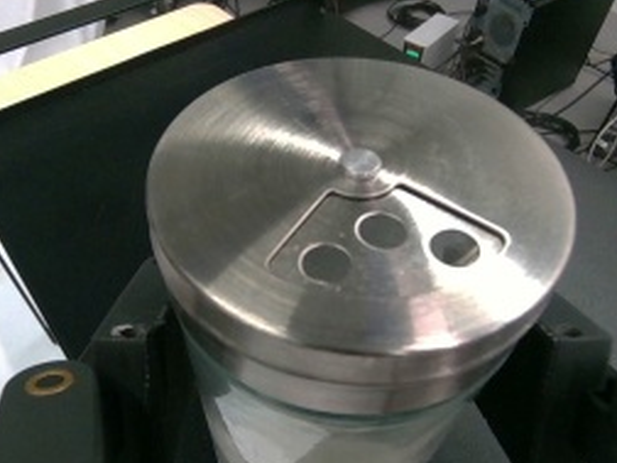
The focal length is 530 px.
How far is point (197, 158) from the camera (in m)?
0.053
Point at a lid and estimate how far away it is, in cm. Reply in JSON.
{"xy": [361, 216], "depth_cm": 4.8}
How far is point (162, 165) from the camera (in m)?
0.052
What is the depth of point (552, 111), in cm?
160.8
